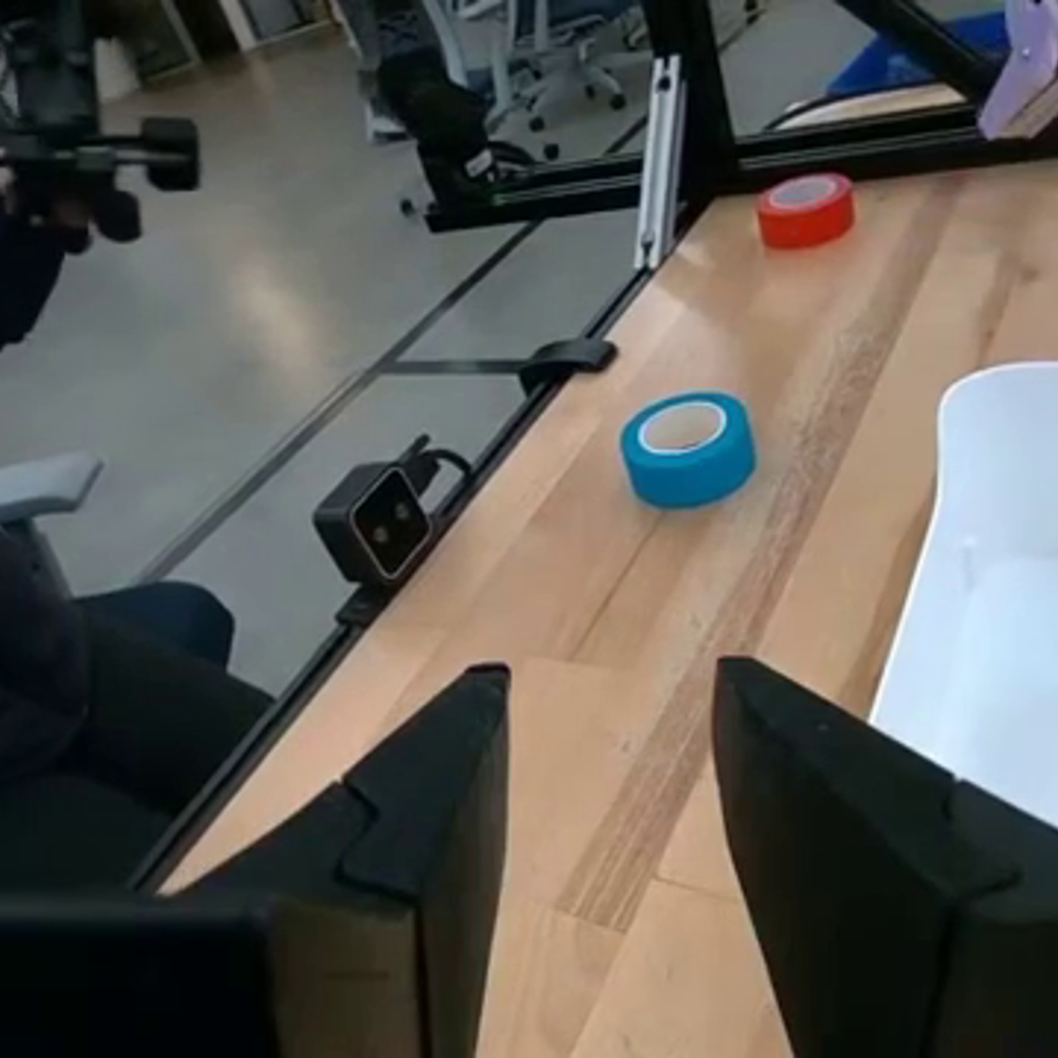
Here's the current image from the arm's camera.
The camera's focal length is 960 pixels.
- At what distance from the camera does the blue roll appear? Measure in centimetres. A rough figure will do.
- 44 cm.
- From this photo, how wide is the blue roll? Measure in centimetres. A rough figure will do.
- 6 cm.
